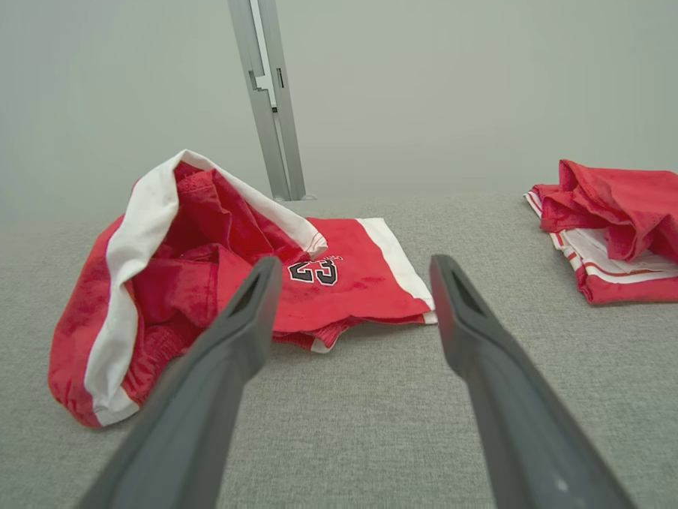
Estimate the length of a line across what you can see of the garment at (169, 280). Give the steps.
True size ~ 24.4 cm
Edges: (62, 314), (367, 218)
Size in pixels = sqrt((367 - 62)**2 + (314 - 218)**2) = 320 px
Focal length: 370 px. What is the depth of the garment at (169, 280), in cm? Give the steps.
Distance from the camera = focal length * true size / size in pixels = 370 * 24.4 / 320 = 28.2 cm
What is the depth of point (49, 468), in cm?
20.3
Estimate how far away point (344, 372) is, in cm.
23.5
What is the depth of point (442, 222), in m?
0.39
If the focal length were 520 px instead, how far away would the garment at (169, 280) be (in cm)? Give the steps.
Distance from the camera = focal length * true size / size in pixels = 520 * 24.4 / 320 = 39.6 cm
